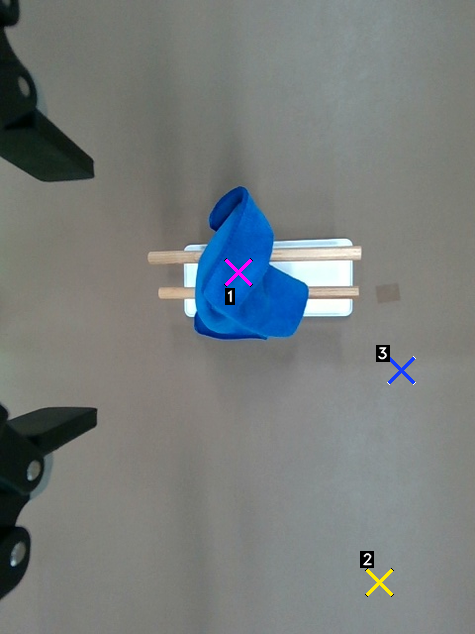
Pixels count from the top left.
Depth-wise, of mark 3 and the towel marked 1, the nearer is the towel marked 1.
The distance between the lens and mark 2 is 542 millimeters.
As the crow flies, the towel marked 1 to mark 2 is 496 millimeters.
